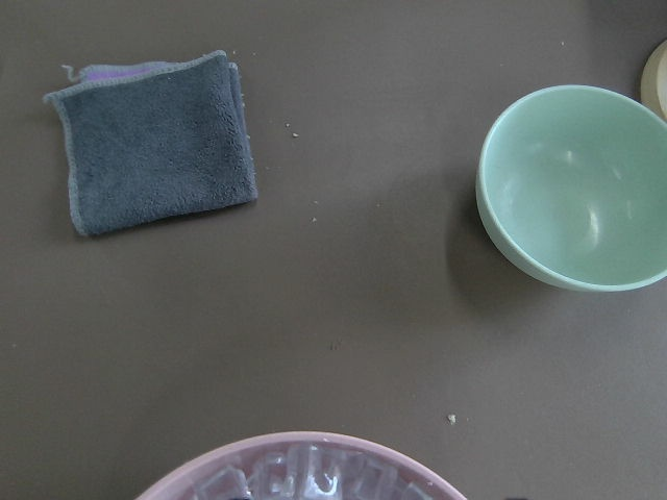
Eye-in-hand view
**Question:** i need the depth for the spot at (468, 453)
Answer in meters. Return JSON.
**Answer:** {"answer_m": 0.292}

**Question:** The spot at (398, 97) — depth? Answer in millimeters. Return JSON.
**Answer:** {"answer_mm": 365}

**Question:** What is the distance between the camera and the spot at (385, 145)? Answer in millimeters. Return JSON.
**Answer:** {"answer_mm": 353}

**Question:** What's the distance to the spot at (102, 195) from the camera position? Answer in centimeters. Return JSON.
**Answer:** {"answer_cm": 32.3}

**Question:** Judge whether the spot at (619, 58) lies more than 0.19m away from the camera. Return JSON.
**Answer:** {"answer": true}

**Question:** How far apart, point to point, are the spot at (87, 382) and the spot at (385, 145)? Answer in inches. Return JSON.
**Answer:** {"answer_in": 10.0}

